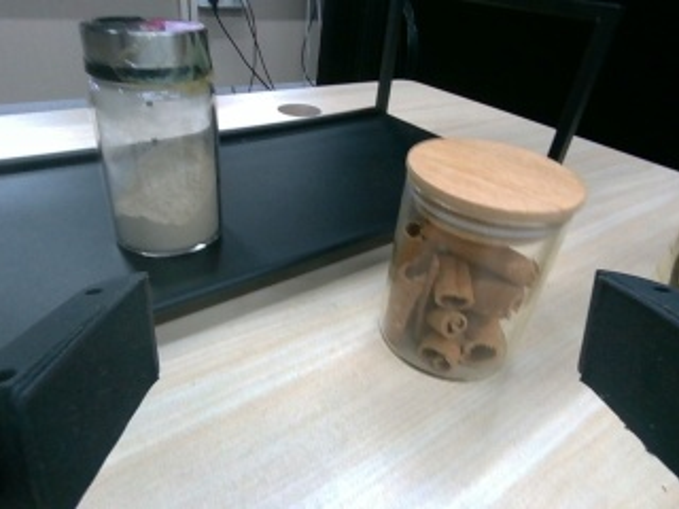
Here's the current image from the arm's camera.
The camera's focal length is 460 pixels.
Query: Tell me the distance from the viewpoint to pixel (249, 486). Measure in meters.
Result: 0.157 meters.
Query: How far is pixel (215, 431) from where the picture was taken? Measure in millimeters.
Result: 174 millimeters.
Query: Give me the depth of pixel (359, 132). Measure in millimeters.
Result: 465 millimeters.
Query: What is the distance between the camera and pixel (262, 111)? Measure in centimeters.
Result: 55.1 centimeters.
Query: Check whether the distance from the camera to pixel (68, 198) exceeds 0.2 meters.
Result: Yes.
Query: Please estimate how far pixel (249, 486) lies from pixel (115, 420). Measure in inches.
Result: 3.7 inches.
